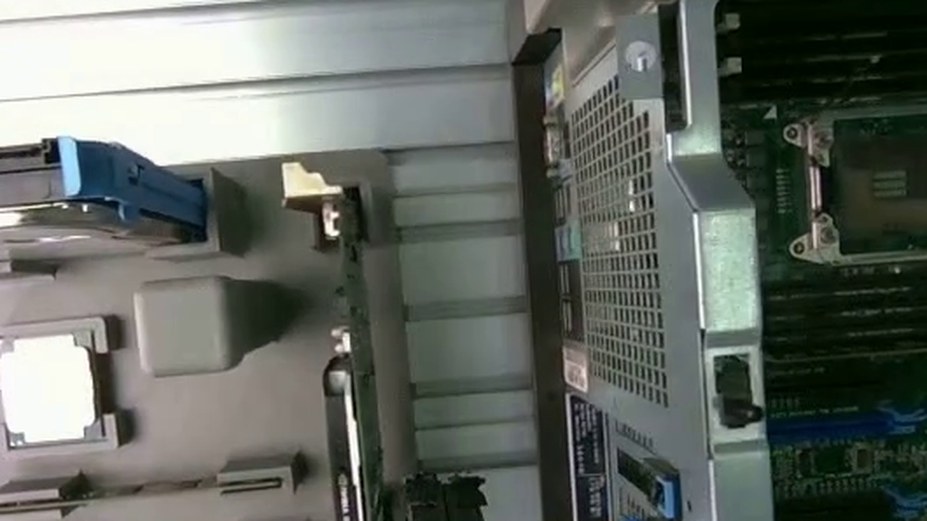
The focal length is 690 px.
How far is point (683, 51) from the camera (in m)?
0.197
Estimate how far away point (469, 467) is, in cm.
35.3
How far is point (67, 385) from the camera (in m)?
0.326
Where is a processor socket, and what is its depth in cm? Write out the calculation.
Location: (885, 170)
Endpoints: (873, 107), (880, 260)
Span in the image = sqrt((880 - 873)^2 + (260 - 107)^2) = 153 px
True span ≈ 7.5 cm
Depth = focal length * true span / span in the image = 690 * 7.5 / 153 = 33.8 cm
